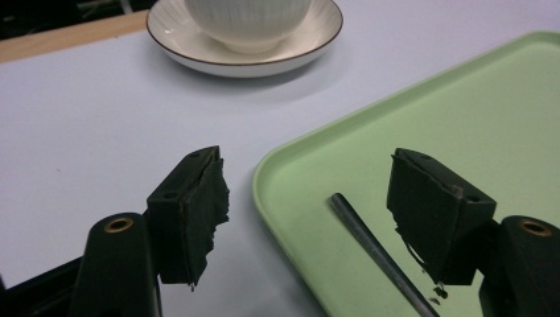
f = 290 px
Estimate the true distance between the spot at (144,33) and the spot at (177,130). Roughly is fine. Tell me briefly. The 3D distance between the spot at (144,33) and the spot at (177,130) comes to 6 inches.
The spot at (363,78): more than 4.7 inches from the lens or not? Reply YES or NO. YES
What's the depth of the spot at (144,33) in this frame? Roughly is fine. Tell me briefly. The spot at (144,33) sits 12 inches from the camera.
